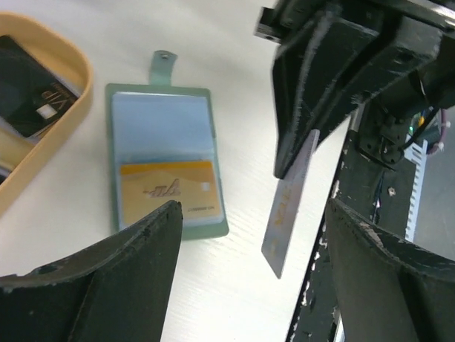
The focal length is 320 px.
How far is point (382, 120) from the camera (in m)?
0.432
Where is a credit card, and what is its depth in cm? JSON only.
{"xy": [285, 206], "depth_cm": 19.6}
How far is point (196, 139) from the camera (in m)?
0.324
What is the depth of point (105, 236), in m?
0.274
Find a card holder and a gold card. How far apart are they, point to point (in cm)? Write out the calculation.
Card holder: pixel (162, 135), depth ≈ 31.2 cm
Gold card: pixel (158, 182), depth ≈ 29.3 cm
Gap across the image ≈ 4.4 cm
Depth gap = 31.2 − 29.3 = 1.9 cm
Straight-line distance = √(gap across the image² + depth gap²) = √(4.4² + 1.9²) = 4.8 cm
